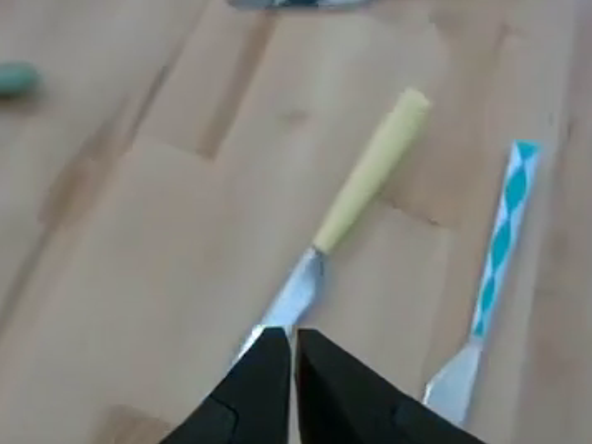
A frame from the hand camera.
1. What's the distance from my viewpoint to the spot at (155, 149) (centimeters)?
It's about 27.3cm away.
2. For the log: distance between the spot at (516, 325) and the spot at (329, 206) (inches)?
I get 4.3in.
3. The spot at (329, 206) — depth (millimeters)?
280mm from the camera.
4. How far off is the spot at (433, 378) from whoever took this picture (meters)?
The depth is 0.252m.
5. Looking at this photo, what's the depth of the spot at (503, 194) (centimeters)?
29.7cm, roughly.
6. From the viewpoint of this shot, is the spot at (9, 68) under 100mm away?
no
